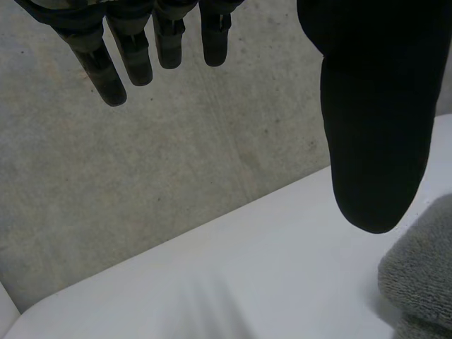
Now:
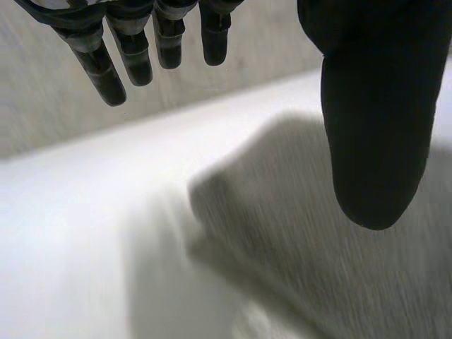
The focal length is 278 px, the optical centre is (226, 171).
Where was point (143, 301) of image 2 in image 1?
out of view
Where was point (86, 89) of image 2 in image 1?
[178, 189]
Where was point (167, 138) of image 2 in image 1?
[259, 225]
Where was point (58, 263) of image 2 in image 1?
out of view
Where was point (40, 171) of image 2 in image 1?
[145, 273]
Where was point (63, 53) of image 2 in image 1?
[159, 161]
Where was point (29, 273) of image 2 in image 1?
out of view
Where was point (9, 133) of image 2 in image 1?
[114, 238]
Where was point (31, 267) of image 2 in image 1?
out of view
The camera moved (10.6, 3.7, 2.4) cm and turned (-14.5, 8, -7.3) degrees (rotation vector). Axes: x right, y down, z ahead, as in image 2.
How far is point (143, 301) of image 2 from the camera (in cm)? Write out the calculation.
Match in image 1: out of view, so can't triangulate
Depth ~ 30.2 cm
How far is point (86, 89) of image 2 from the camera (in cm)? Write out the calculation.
Match in image 1: (178, 189)
Lens distortion: small
With the camera's turn undone = (178, 189) rotated by (14.5, -8, 7.3) degrees = (138, 108)
Disparity in x = 138 - 86 = 52 px
Pixels from centre = 138 - 226 = -88 px
Depth = (focal length * move right - pixels from centre * move ahead) / disparity = (278 * 10.6 - (-88) * 2.4) / 52 = (2946.8 - (-211.2)) / 52 = 3158 / 52 = 60.7 cm
